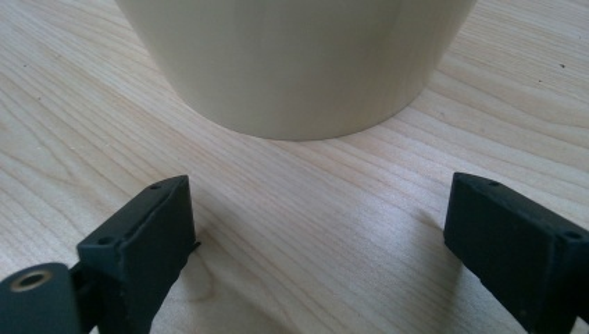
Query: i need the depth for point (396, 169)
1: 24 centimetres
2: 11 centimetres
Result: 2
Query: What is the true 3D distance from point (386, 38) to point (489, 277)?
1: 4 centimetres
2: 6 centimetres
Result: 2
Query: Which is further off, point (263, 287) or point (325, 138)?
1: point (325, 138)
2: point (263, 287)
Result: 1
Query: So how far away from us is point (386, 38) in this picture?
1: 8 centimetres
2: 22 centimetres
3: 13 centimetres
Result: 1
